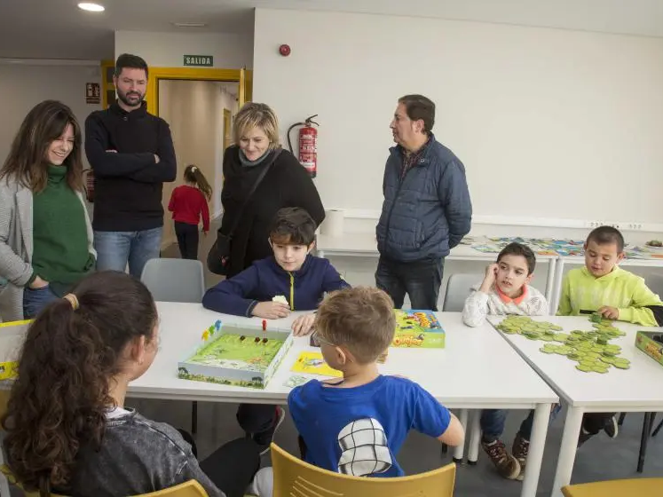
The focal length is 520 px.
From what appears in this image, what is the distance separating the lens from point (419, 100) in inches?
103

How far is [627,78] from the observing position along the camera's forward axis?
453 cm

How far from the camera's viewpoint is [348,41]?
169 inches

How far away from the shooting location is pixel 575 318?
2.35 meters

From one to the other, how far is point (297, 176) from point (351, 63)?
7.56 ft

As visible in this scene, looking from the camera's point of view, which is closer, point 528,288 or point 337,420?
point 337,420

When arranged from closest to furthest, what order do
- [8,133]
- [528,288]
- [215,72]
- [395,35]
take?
[528,288], [395,35], [215,72], [8,133]

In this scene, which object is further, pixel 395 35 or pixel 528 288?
pixel 395 35

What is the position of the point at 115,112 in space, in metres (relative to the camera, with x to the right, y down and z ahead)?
(-1.15, -0.72, 2.75)

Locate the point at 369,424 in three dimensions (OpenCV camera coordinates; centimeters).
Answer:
(9, 41, 122)

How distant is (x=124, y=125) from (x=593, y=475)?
112 inches

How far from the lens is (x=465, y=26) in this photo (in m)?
4.34

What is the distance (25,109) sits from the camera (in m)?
7.13

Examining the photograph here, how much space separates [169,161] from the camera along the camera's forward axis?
287 centimetres

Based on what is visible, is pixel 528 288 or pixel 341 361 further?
pixel 528 288

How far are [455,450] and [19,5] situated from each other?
15.8 ft

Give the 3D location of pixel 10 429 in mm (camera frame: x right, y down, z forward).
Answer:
(-597, 337, 960)

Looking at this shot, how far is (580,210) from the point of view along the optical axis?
185 inches

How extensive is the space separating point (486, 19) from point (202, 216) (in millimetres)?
3557

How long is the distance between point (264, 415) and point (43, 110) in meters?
1.51

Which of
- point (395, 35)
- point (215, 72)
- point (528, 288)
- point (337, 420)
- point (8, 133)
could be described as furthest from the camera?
point (8, 133)

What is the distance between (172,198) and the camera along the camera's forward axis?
223 inches

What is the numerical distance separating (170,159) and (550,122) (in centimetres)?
332
